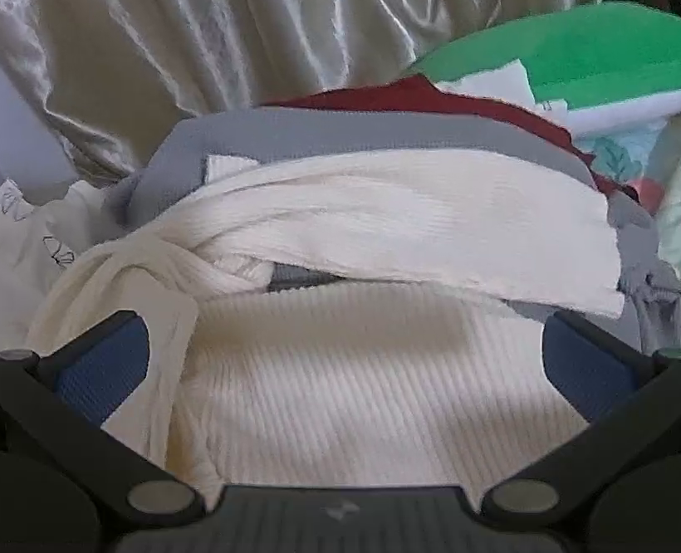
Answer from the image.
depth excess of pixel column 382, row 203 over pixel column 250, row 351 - 0.094 m.
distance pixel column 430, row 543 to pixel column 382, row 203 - 0.322 m.
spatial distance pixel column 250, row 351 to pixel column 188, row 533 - 0.220 m.
